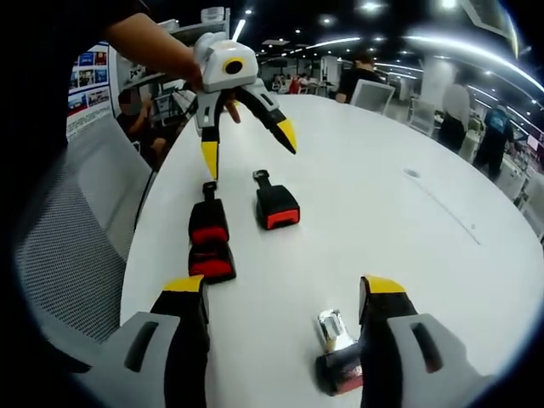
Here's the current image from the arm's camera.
Given point column 220, row 191 and point column 178, row 265, return the one farther from the camera.
Point column 220, row 191.
For this image, is point column 163, row 91 less than 920mm away from the camera?
Nope.
What's the depth to point column 195, row 166?
399mm.
